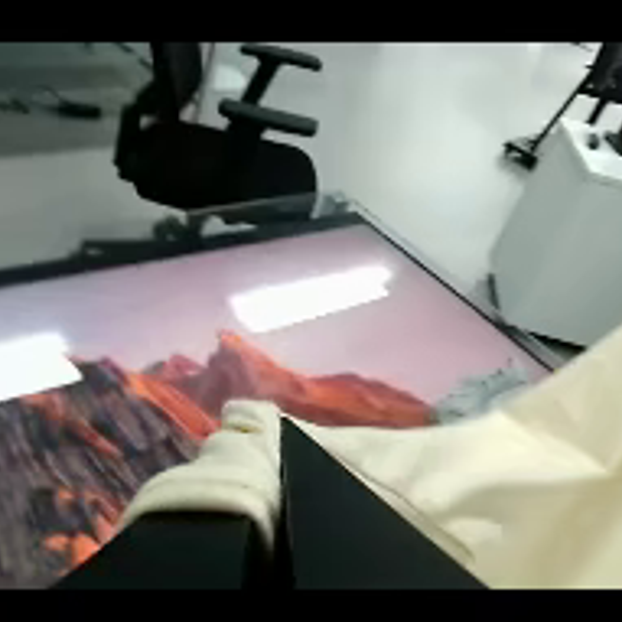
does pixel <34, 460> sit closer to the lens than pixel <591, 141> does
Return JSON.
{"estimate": true}

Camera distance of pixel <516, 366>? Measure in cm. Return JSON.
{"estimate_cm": 123}

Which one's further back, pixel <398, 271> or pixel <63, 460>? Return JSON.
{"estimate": "pixel <398, 271>"}

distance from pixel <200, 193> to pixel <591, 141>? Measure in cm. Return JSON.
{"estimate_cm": 104}

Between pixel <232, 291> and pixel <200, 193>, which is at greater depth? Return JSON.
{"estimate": "pixel <200, 193>"}

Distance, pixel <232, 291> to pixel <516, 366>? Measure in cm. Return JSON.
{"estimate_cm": 45}

